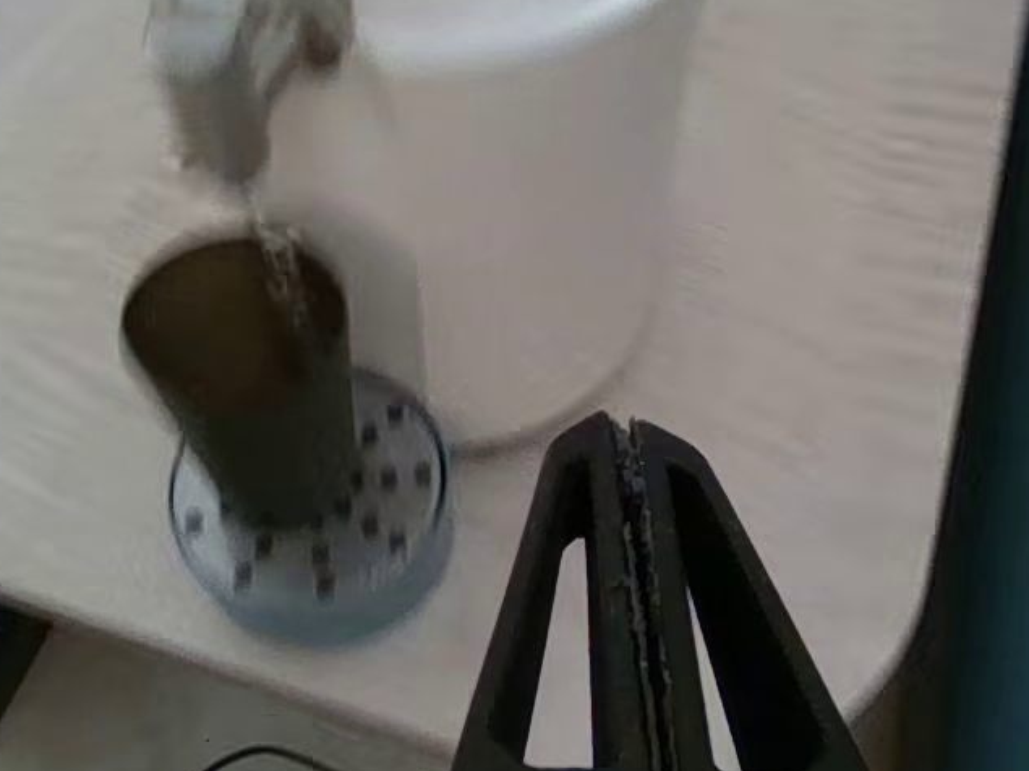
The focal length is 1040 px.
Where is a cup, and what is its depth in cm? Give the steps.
Location: (258, 374)
Edges: (189, 248), (339, 485)
Apparent size = √((339 − 189)² + (485 − 248)²) = 280 px
Real size ≈ 10.8 cm
Depth = focal length × real size ÷ apparent size = 1040 × 10.8 ÷ 280 = 40.1 cm
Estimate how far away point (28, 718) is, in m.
1.23
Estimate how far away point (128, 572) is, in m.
0.48
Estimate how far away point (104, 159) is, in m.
0.61
